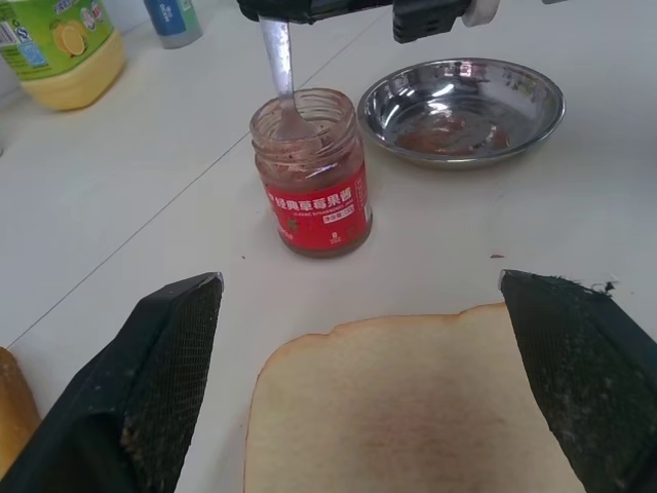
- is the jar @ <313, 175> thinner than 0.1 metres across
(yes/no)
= Yes.
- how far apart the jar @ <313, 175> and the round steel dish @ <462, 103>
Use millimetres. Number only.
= 186
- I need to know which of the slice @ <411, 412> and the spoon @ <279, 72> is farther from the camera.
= spoon
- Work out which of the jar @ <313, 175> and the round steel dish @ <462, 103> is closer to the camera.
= jar
